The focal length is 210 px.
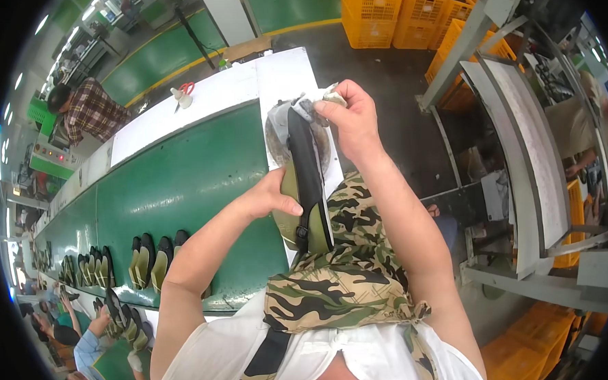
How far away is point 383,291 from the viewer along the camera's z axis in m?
0.291

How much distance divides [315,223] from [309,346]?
0.685 feet

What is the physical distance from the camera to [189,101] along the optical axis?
2.825ft

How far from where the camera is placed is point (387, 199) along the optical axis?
0.999ft

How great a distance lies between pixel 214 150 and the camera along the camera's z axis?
2.795 feet

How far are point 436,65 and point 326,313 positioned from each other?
1.990 m

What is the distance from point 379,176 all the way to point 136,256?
1078mm

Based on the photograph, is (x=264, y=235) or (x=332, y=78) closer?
(x=264, y=235)

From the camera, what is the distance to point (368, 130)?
26.5cm

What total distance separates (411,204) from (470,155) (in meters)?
1.450

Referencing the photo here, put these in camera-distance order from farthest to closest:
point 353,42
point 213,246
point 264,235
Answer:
point 353,42, point 264,235, point 213,246

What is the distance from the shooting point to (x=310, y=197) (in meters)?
0.329

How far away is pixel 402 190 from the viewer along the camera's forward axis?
294 millimetres

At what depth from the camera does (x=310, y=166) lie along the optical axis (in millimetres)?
311

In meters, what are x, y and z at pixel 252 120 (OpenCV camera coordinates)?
(-0.224, -0.297, 0.848)

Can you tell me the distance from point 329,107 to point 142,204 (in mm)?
1132

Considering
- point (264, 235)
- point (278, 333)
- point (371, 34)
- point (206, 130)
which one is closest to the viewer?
point (278, 333)

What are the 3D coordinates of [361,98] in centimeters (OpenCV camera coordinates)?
(8.0, -13.0, 27.1)

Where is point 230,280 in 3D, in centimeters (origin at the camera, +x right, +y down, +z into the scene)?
(-30.8, 36.8, 77.3)

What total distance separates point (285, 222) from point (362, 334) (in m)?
0.238

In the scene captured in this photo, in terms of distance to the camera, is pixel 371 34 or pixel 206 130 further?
pixel 371 34

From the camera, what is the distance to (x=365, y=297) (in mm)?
293

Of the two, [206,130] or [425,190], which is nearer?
[206,130]
